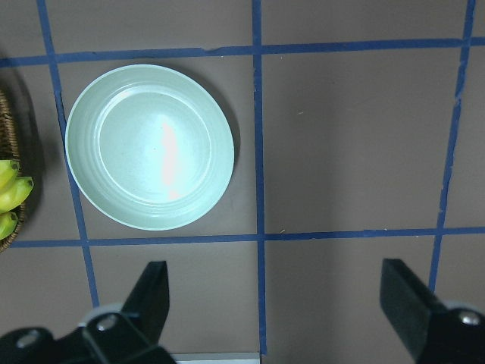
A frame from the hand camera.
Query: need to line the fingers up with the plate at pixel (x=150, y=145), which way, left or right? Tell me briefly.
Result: Confirmed: left.
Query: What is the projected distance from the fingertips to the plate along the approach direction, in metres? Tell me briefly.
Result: About 0.283 m.
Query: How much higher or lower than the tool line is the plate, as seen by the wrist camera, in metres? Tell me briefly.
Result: About 0.023 m up.
